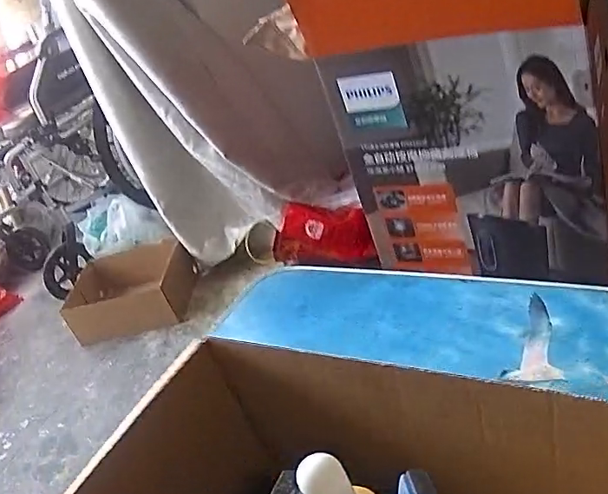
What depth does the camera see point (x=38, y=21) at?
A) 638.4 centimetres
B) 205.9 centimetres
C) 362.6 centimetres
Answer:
B
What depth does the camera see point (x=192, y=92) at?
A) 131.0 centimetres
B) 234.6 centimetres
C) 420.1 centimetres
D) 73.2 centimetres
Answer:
A
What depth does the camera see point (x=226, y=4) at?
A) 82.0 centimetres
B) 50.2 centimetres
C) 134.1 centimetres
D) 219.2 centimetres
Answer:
C
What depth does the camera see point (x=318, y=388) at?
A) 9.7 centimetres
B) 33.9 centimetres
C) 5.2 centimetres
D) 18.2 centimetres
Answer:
B
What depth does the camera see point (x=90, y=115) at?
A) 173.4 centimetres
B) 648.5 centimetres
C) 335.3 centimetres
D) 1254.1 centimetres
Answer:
A
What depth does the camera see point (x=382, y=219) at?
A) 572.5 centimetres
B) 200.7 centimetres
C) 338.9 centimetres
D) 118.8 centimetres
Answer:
D
